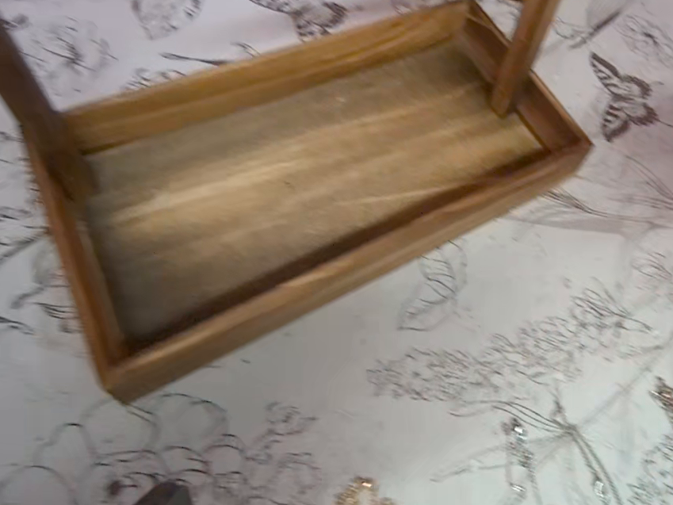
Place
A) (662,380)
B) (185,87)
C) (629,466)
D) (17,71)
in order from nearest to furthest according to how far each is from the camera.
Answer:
1. (17,71)
2. (629,466)
3. (662,380)
4. (185,87)

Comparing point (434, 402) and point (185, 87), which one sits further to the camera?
point (185, 87)

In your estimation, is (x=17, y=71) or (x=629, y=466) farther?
(x=629, y=466)

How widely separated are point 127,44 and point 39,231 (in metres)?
0.140

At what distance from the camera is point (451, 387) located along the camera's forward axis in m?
0.295

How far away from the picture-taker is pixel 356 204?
0.343 m

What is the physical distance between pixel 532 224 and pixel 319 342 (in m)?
0.156

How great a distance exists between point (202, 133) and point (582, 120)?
0.899 feet

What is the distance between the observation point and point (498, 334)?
308 mm

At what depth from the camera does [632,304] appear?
31.5cm

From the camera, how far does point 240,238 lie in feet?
1.092

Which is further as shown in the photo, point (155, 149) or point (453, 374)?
point (155, 149)

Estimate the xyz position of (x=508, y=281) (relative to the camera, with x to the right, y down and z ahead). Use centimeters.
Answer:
(10.9, 1.7, 32.3)

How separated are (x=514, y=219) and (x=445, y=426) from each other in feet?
0.444

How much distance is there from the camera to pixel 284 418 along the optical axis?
0.291m

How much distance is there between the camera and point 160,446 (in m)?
0.287

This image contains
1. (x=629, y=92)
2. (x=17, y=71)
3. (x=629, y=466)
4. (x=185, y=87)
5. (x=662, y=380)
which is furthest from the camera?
(x=629, y=92)

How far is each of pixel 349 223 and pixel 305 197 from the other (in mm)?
33

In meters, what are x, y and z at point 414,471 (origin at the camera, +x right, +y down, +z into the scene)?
(0.042, 0.104, 0.277)

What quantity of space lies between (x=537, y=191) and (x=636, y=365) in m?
0.120

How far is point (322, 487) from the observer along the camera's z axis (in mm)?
276

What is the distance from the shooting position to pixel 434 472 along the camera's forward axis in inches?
10.90

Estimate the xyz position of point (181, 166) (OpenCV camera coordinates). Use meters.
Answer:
(-0.090, -0.050, 0.353)
